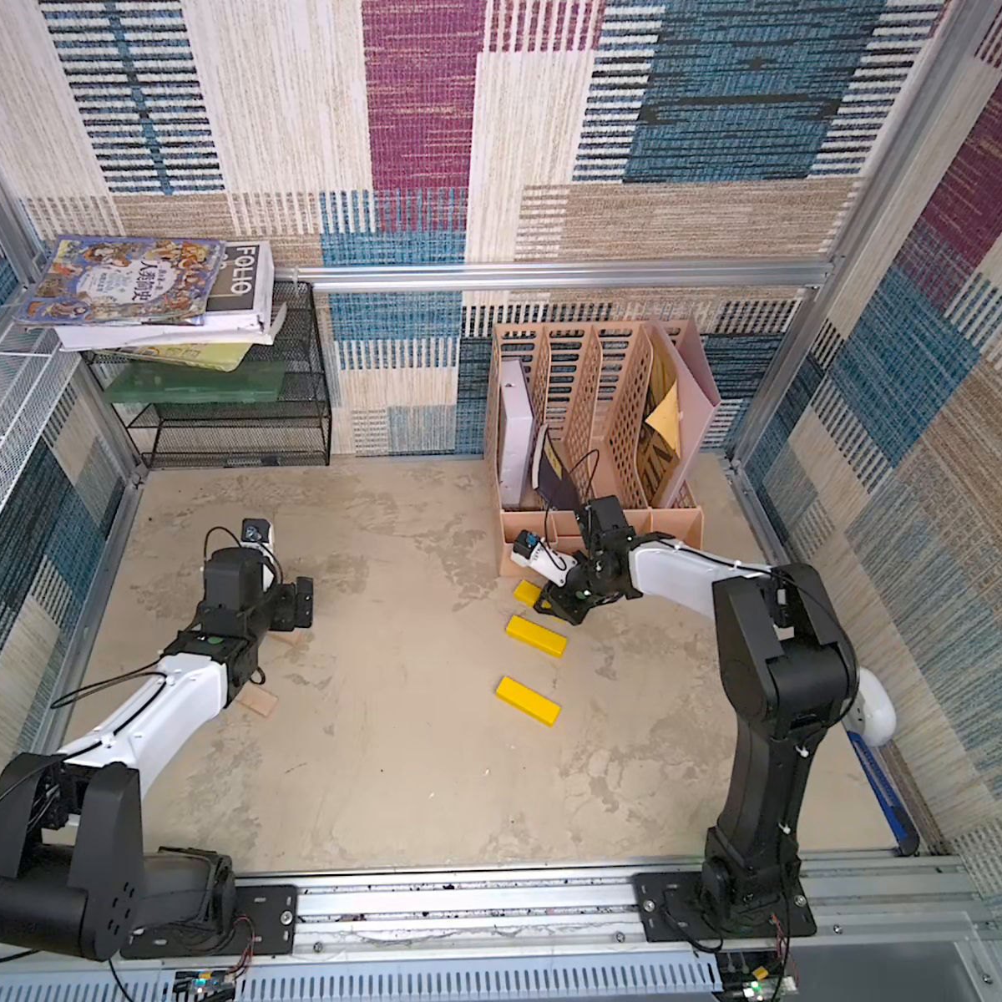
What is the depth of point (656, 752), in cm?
87.4
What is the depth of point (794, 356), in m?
1.068
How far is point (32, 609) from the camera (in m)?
0.945
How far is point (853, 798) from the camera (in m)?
0.839
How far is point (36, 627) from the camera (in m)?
0.951
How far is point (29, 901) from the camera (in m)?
0.421
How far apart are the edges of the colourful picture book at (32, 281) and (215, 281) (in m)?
0.238
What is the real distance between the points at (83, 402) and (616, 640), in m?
0.976
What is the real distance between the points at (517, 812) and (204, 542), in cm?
52.5
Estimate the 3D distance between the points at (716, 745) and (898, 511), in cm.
40.8
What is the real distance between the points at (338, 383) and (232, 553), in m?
0.513
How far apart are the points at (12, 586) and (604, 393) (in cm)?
101.4
